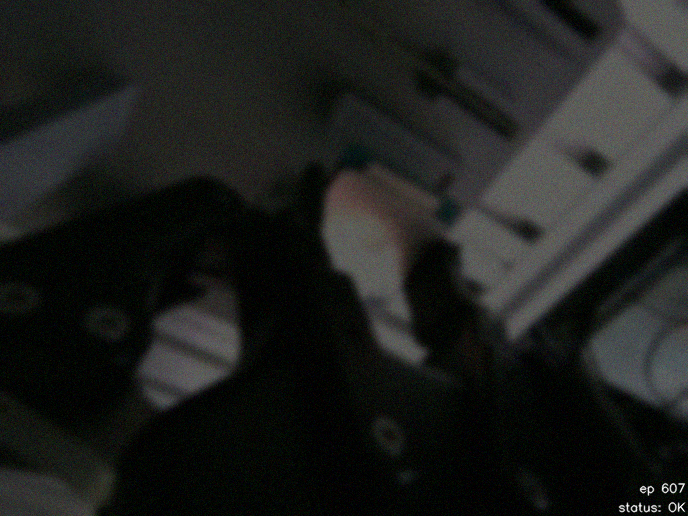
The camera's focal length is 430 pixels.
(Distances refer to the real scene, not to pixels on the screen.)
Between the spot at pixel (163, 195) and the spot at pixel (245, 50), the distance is 8.5 cm.
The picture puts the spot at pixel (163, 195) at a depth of 9.6 cm.
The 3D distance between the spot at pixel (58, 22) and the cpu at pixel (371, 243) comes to 13.7 cm.
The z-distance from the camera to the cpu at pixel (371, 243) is 14.6 cm.
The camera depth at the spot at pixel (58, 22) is 15.1 cm.
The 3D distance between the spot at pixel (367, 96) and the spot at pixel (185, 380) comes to 19.8 cm.
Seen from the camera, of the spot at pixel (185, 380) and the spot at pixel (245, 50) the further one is the spot at pixel (185, 380).
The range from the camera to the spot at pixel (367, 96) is 16.3 cm.
